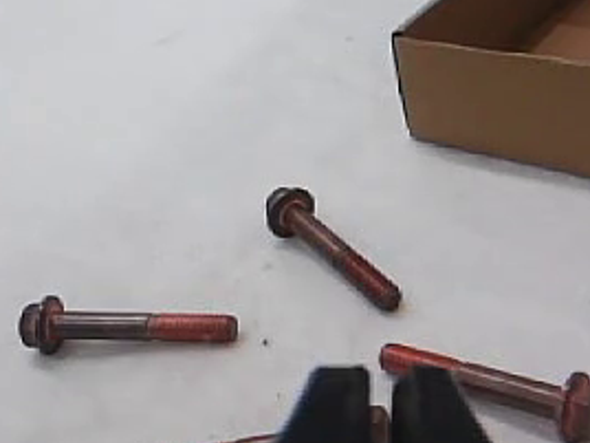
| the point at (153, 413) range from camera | 13.7 in |
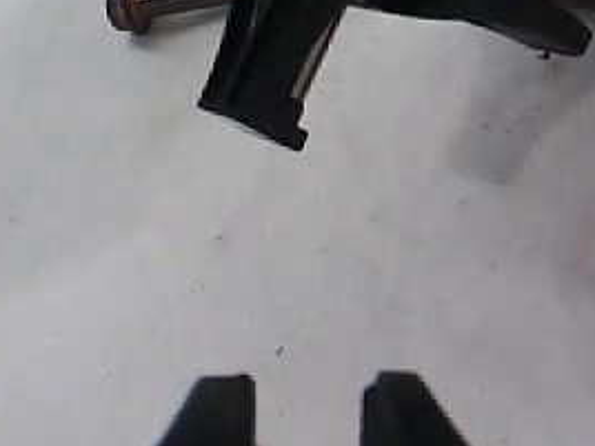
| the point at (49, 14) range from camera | 15.7 in |
